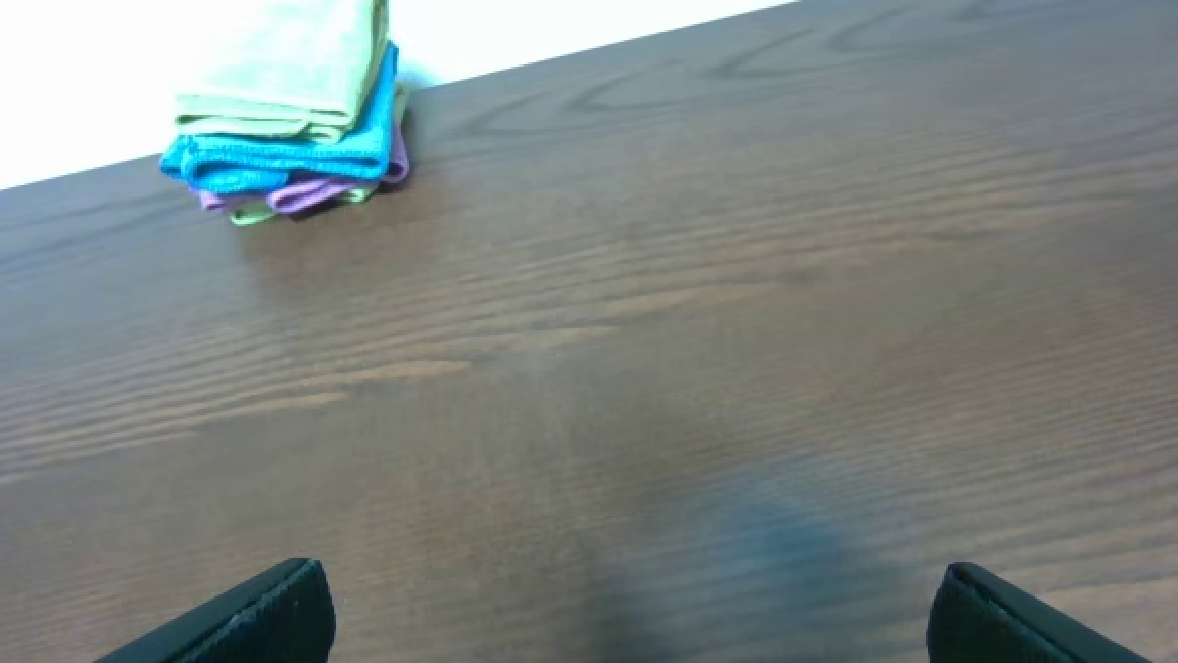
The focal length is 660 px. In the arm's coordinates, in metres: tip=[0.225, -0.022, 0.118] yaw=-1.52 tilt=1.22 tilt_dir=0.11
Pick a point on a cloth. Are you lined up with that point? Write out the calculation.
Cloth: at (282, 81)
Going straight down, the gripper lands: below the image
Gap right in the image ~ -0.211 m
Gap up in the image ~ 0.341 m
Image right, in the arm's axes = (cos(yaw), sin(yaw)) = (cos(-1.52), sin(-1.52)) = (0.051, -0.999)
Image up, in the arm's axes = (-sin(yaw), cos(yaw)) = (0.999, 0.051)
Move = gap right * image right + gap up * image up = -0.211 * (0.051, -0.999) + 0.341 * (0.999, 0.051) = (0.330, 0.228) m
Target = tip + move = (0.225, -0.022) + (0.330, 0.228) = (0.555, 0.206) m
Distance to move = sqrt(0.330**2 + 0.228**2) = 0.401 m
Lined up (within 0.02 m)? 0.401 >= 0.02, so no
